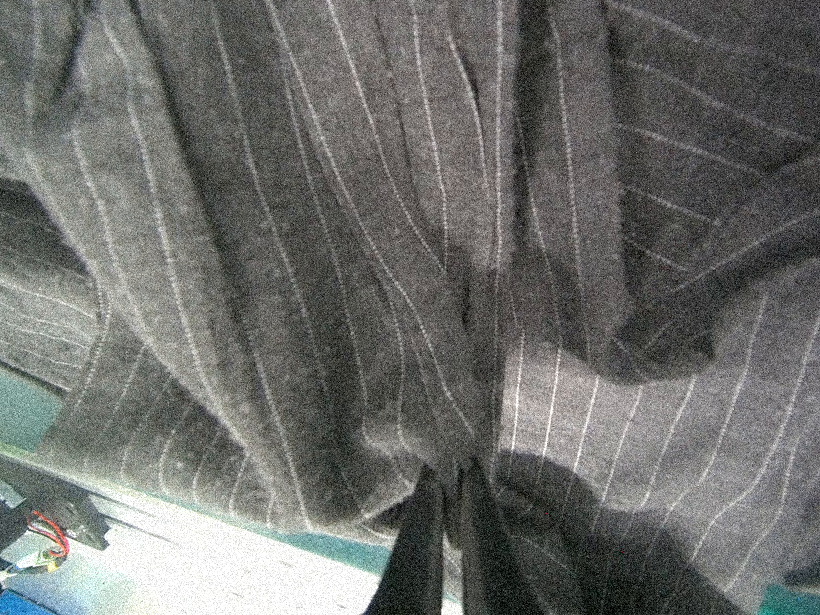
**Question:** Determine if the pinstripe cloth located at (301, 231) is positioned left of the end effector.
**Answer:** yes

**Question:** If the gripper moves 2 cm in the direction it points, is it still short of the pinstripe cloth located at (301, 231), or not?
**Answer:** yes

